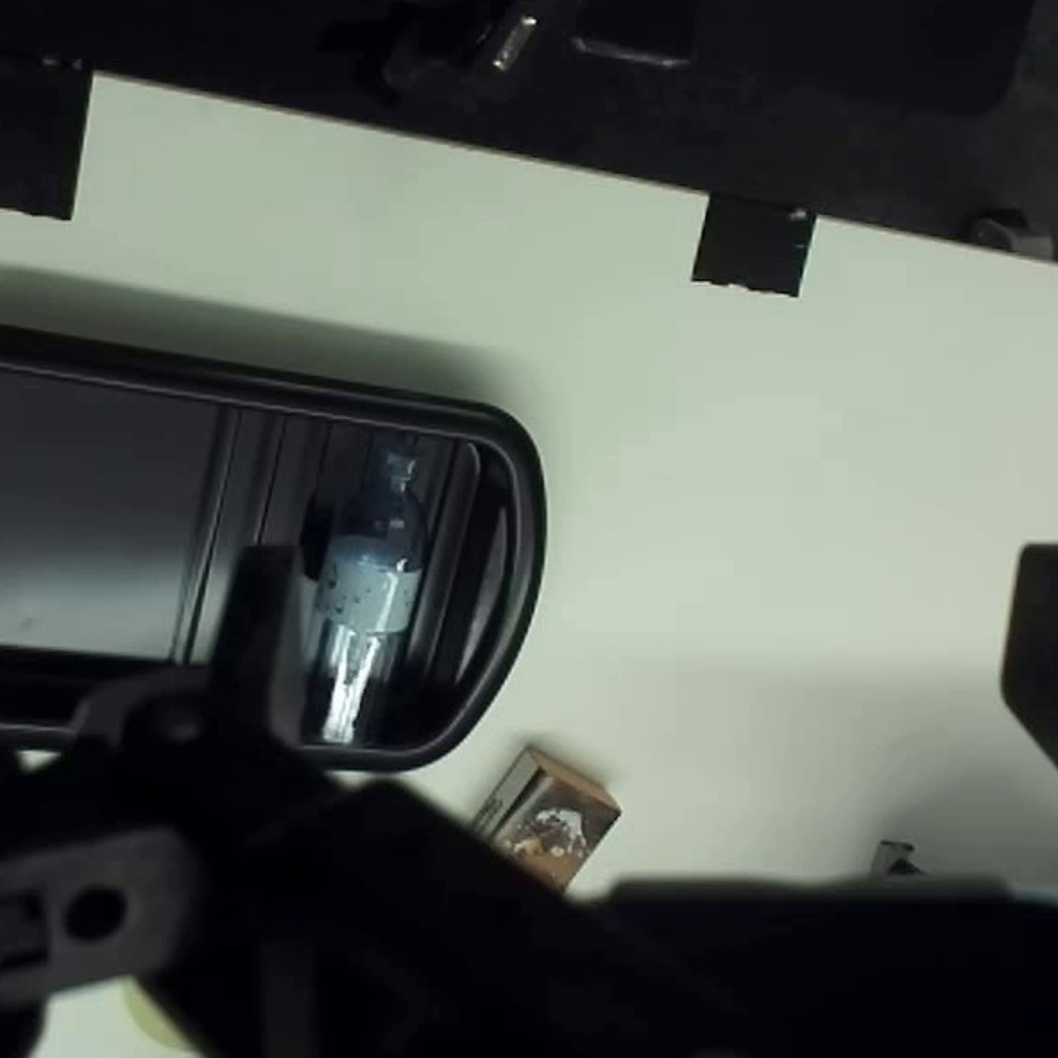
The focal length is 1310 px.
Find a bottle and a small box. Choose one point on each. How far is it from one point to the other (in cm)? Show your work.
Bottle: pixel (369, 571), depth ≈ 47.9 cm
Small box: pixel (545, 817), depth ≈ 53.6 cm
Offset across the image ≈ 12.8 cm
Depth offset = 53.6 − 47.9 = 5.7 cm
Distance = √(offset across the image² + depth offset²) = √(12.8² + 5.7²) = 14.0 cm
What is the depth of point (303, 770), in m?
0.11
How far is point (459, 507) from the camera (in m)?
0.49
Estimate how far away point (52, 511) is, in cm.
46.7
